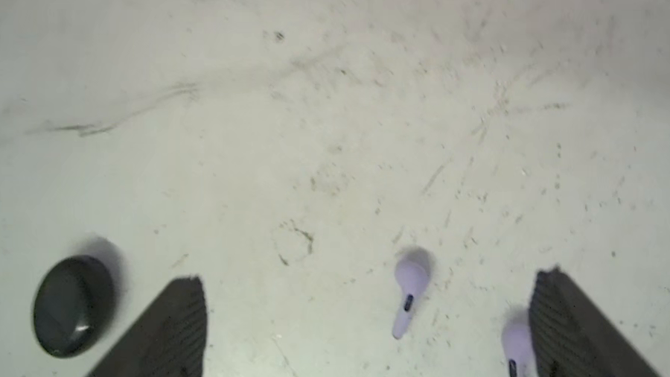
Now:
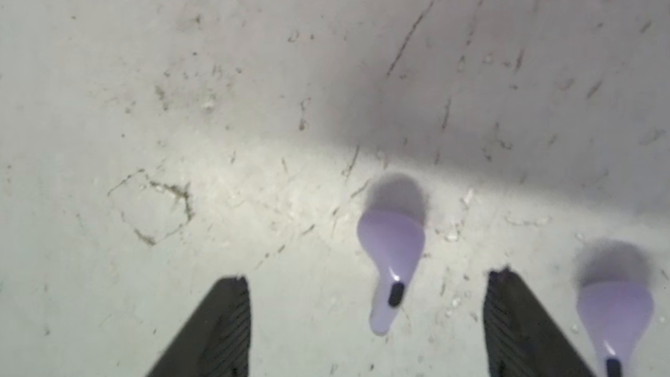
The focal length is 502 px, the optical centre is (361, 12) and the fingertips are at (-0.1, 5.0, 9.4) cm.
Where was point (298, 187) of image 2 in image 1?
[368, 245]
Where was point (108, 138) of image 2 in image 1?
[280, 200]
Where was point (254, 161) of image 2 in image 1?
[350, 226]
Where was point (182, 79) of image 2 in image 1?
[325, 176]
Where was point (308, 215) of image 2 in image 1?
[371, 263]
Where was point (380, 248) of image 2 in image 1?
[404, 289]
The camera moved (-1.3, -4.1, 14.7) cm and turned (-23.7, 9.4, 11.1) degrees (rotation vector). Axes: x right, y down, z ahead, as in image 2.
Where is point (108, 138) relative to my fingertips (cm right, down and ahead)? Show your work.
Match in image 1: (280, 200)
Lens distortion: small, but non-square pixels can throw off triangulation
Depth ≈ 13.8 cm
Right of the camera ≈ -7.0 cm
Down from the camera ≈ 3.2 cm
Offset = (right, down, depth) − fingertips = (-7.0, 3.2, 13.8) − (-0.1, 5.0, 9.4) = (-6.9, -1.8, 4.4) cm
Would the fingertips close on that exact spot? no
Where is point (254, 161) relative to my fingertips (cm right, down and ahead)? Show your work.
Match in image 1: (350, 226)
Lens distortion: small, but non-square pixels can throw off triangulation
Depth ≈ 13.2 cm
Right of the camera ≈ -2.8 cm
Down from the camera ≈ 3.7 cm
Offset = (right, down, depth) − fingertips = (-2.8, 3.7, 13.2) − (-0.1, 5.0, 9.4) = (-2.7, -1.3, 3.8) cm
Would the fingertips close on that exact spot? no
